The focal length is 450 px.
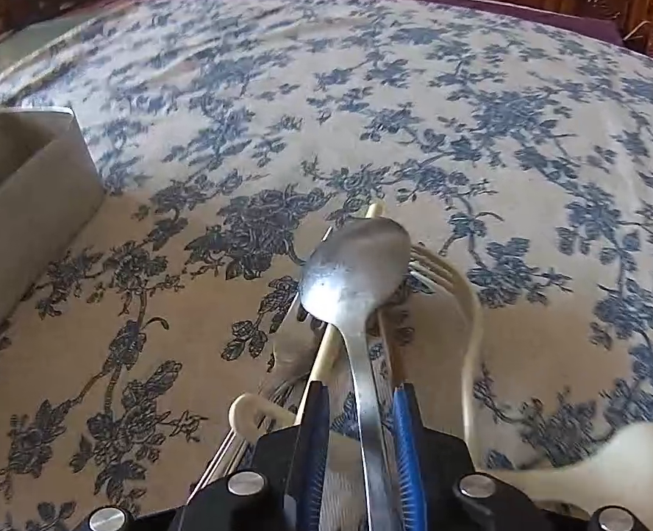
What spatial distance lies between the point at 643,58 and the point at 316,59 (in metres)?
0.394

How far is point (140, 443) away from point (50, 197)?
0.135 metres

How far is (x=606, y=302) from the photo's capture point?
0.171 metres

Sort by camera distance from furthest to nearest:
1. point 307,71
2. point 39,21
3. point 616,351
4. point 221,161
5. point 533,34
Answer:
point 39,21
point 533,34
point 307,71
point 221,161
point 616,351

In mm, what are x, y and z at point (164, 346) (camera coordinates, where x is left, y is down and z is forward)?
(65, 31, 171)

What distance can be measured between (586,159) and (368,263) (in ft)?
0.620

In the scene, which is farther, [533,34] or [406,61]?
[533,34]

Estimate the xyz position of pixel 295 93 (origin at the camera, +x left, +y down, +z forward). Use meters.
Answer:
(0.024, -0.125, 0.313)

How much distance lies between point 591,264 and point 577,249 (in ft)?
0.036

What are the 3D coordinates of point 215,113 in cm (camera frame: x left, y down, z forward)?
(7.9, -10.7, 30.0)

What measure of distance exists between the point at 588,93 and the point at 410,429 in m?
0.352

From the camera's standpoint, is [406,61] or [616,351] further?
[406,61]

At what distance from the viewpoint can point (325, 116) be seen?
0.925ft

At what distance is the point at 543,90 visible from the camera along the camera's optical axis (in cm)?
31.3

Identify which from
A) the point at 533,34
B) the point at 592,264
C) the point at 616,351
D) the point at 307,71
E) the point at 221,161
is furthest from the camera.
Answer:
the point at 533,34

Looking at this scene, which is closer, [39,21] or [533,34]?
[533,34]

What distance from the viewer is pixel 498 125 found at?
0.273 meters

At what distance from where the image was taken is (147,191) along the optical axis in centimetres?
24.4

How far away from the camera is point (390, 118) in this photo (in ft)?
0.901

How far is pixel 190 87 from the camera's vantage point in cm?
34.0

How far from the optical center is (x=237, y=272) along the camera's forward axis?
19.5 centimetres

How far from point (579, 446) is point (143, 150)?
0.947 ft

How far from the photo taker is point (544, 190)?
0.225 m
